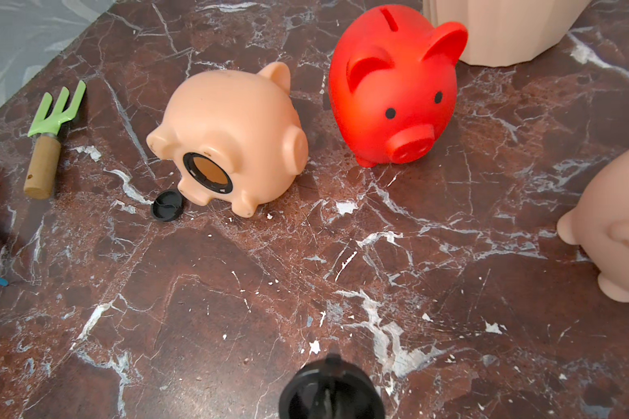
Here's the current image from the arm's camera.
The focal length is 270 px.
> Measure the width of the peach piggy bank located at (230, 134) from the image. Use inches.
roughly 4.4 in
